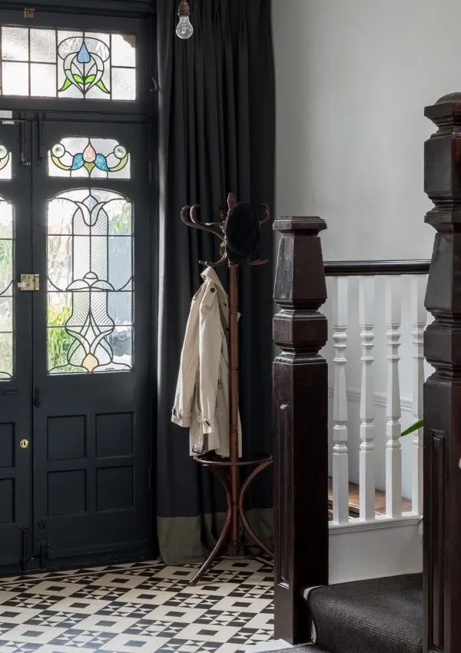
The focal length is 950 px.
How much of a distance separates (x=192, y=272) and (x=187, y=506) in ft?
4.34

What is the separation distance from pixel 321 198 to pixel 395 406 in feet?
6.19

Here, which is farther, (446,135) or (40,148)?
(40,148)

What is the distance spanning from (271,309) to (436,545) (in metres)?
3.21

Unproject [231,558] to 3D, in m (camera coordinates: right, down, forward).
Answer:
(0.01, 1.24, 5.03)

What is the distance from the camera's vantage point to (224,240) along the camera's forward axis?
4.92 meters

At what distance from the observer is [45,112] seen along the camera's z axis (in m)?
5.23

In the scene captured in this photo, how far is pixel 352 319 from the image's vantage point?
4762mm

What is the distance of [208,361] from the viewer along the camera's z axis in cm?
488

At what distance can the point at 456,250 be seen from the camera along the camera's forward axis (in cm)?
231

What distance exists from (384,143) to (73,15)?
199cm

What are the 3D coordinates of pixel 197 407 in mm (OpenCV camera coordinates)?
(-175, 424, 4941)

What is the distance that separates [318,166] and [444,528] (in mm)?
3030

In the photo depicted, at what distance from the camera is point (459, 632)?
7.83 ft

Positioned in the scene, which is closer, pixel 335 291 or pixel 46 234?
pixel 335 291

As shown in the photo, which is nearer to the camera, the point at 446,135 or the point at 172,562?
the point at 446,135

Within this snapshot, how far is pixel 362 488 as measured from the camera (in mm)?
3432

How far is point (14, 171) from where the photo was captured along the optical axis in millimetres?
5195

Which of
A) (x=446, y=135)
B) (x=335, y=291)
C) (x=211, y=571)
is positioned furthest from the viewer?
(x=211, y=571)

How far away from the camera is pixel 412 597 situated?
2961 millimetres

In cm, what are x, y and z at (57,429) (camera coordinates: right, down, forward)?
(-97, 57, 527)

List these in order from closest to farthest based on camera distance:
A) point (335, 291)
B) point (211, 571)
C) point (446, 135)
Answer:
1. point (446, 135)
2. point (335, 291)
3. point (211, 571)

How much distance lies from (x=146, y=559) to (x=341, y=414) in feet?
8.04
